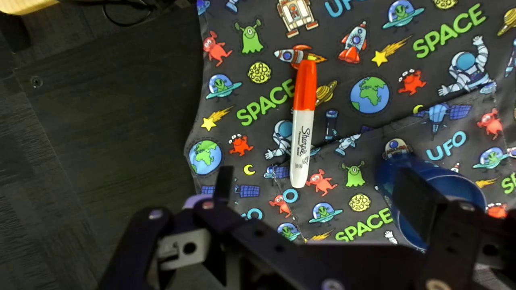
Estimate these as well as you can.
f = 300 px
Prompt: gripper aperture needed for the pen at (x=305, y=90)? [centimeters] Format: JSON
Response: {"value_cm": 2.1}

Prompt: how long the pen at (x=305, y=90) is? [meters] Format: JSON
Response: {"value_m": 0.137}

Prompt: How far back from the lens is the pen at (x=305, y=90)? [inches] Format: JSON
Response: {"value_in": 11.7}

